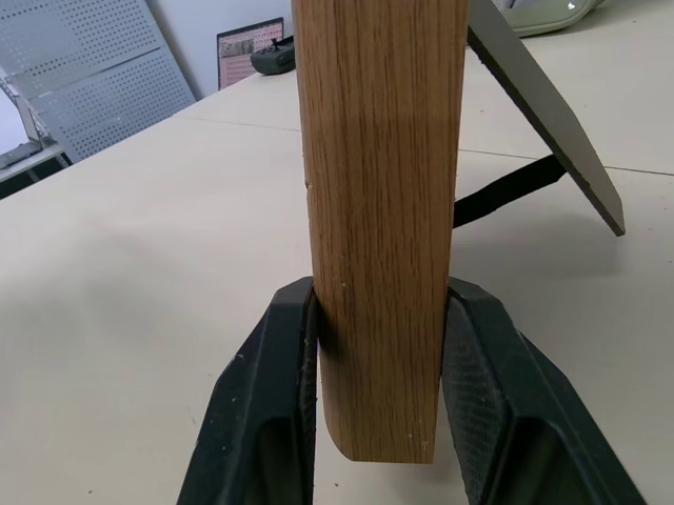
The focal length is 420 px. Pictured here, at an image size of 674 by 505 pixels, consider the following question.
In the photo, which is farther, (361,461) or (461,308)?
(361,461)

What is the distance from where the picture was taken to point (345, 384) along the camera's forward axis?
0.090 m

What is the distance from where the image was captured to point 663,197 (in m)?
0.169

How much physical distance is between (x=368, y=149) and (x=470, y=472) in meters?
0.058

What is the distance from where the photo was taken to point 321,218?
0.078 metres

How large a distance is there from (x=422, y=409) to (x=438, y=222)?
43 mm

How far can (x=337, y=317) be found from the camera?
0.084m

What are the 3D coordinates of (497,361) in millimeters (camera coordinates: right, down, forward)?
(26, 17, 64)

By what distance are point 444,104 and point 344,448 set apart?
7.8cm

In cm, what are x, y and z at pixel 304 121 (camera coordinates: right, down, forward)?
(-0.5, -2.4, 7.5)

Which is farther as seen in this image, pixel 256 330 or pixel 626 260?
pixel 626 260

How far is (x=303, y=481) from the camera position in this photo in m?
0.064

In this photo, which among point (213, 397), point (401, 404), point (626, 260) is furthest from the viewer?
point (626, 260)

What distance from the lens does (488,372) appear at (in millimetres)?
63

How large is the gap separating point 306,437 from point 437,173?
4.9 cm

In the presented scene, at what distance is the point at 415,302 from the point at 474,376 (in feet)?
0.059

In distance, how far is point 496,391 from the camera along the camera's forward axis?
6.1 centimetres

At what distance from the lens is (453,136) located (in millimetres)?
72

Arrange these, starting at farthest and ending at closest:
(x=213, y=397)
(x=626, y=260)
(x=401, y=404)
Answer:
(x=626, y=260) → (x=401, y=404) → (x=213, y=397)

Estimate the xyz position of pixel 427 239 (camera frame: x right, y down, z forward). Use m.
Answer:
(0.018, -0.002, 0.076)

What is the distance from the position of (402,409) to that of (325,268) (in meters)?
0.037

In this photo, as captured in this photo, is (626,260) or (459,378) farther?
(626,260)

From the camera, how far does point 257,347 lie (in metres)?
0.069
